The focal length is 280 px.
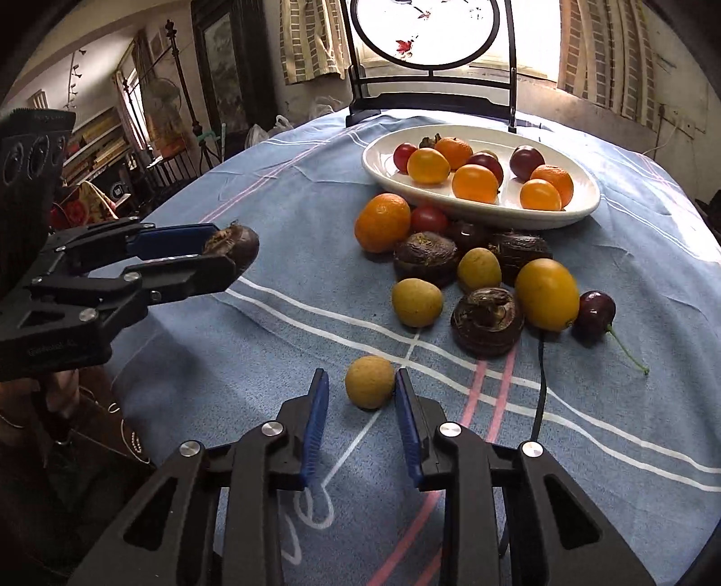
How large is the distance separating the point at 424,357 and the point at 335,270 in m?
0.09

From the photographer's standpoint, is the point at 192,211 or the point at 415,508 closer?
the point at 415,508

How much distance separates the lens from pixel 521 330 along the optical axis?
12.2 centimetres

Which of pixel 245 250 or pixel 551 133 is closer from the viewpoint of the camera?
pixel 245 250

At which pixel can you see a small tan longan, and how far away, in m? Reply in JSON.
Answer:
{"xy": [369, 382], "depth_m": 0.114}

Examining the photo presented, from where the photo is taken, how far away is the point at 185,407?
0.382 ft

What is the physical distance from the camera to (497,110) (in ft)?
1.32

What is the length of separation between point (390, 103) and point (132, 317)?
24.89 inches

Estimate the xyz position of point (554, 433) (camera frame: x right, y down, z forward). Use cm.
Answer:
(8.7, 5.7, 9.3)

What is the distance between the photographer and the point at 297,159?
0.38 m

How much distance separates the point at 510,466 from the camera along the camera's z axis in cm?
6.3

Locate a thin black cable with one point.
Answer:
(543, 388)

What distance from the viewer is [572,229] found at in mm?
186

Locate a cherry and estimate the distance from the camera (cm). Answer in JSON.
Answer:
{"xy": [595, 311], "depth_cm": 11.2}

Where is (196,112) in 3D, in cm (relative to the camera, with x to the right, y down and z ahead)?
(-126.2, -148.3, 144.1)

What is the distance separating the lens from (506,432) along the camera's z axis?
103 mm

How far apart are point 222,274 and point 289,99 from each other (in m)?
1.71

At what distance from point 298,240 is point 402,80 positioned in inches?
19.72

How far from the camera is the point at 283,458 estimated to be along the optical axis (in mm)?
69
